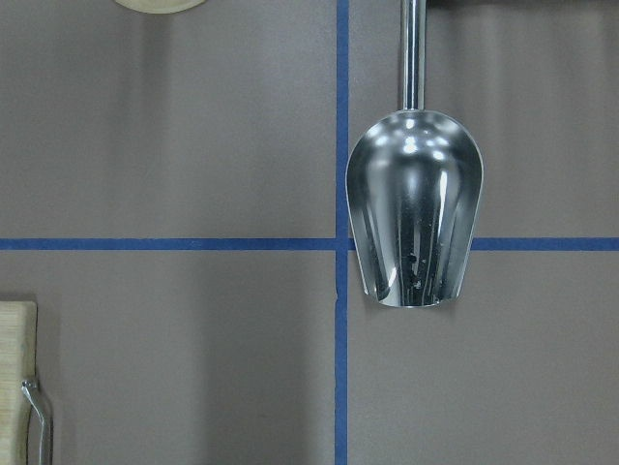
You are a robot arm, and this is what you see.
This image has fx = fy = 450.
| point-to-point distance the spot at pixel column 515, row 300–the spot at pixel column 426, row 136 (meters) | 0.148 |
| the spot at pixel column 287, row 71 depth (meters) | 0.375 |
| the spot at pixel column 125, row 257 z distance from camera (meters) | 0.379 |
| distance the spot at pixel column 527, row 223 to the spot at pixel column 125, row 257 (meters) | 0.329 |
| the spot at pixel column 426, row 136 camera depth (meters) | 0.310 |
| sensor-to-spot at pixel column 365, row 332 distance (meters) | 0.357 |
